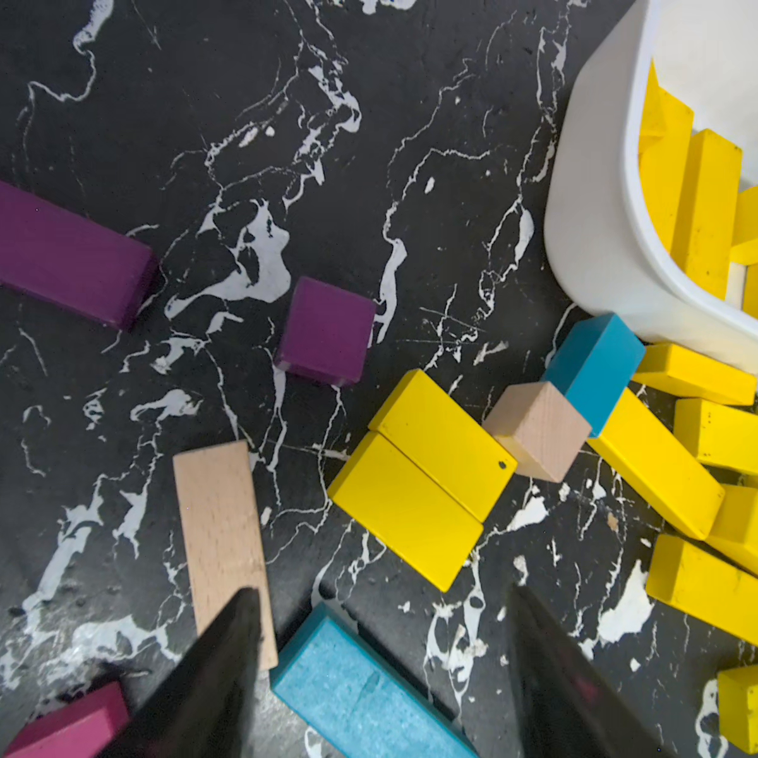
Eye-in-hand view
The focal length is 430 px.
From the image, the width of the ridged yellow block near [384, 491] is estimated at 0.029 meters.
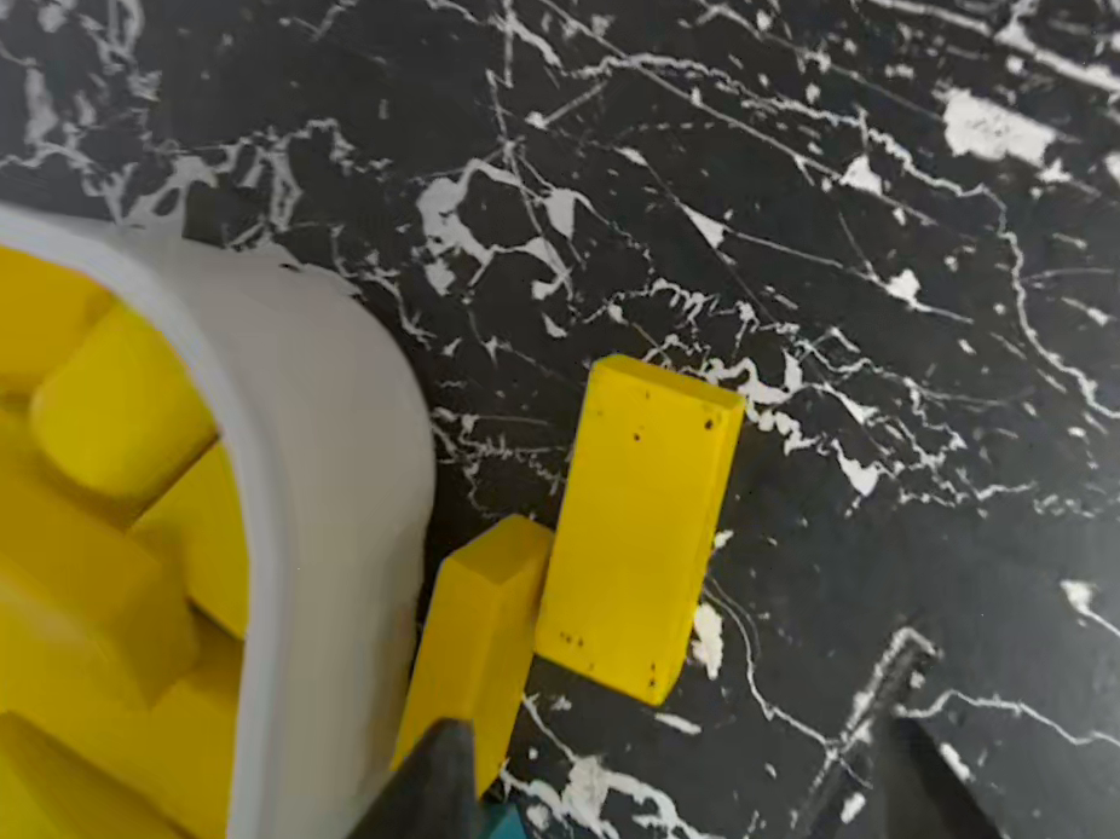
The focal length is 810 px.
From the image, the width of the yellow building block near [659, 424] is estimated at 0.031 meters.
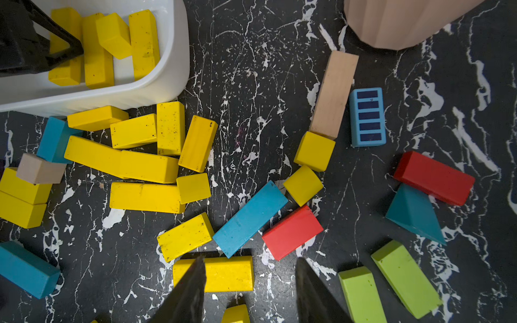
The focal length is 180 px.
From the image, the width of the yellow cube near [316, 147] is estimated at 0.033 meters.
